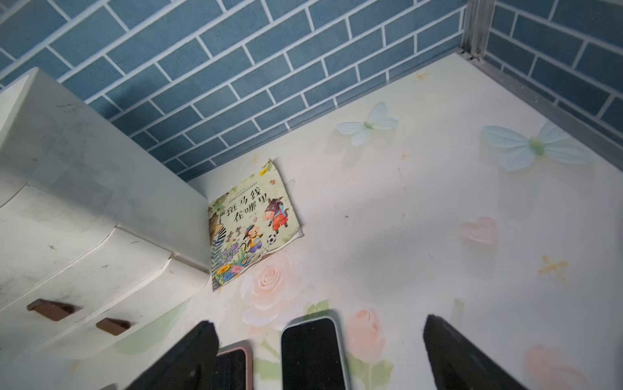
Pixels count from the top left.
Q: what depth is the spot at pixel (311, 74) at
(A) 18.1 inches (B) 36.1 inches
A: (A) 18.1 inches
Q: Tell me the depth offset from the spot at pixel (235, 371) to the spot at pixel (573, 67).
(A) 3.0 inches (B) 1.8 inches
A: (B) 1.8 inches
Q: Need depth of the spot at pixel (305, 289) from the camera.
(A) 6.8 inches (B) 11.8 inches (C) 3.9 inches (D) 20.6 inches
A: (B) 11.8 inches
